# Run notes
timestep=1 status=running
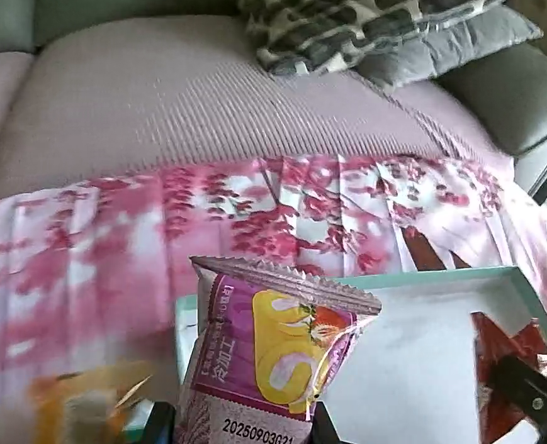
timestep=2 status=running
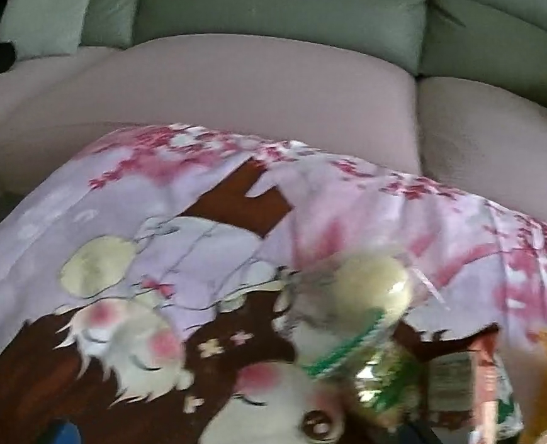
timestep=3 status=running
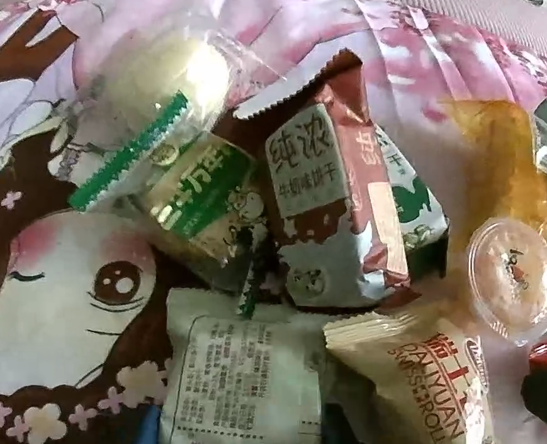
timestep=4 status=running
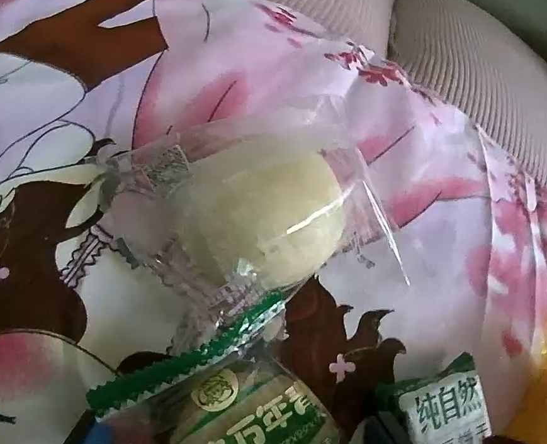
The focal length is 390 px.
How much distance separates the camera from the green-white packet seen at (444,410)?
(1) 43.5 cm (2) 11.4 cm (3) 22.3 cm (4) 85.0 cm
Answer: 2
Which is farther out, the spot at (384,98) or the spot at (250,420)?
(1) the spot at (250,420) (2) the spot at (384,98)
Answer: 2
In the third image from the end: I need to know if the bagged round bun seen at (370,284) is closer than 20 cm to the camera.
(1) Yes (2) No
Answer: 2
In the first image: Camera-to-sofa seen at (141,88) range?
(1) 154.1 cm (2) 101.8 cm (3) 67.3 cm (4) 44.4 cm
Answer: 4
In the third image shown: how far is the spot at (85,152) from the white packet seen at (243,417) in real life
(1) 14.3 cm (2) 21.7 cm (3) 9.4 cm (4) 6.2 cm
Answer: 1
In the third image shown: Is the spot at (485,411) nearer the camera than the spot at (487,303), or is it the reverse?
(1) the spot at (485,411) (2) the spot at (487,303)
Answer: 1
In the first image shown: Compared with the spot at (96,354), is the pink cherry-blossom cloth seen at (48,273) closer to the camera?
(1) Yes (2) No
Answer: 2
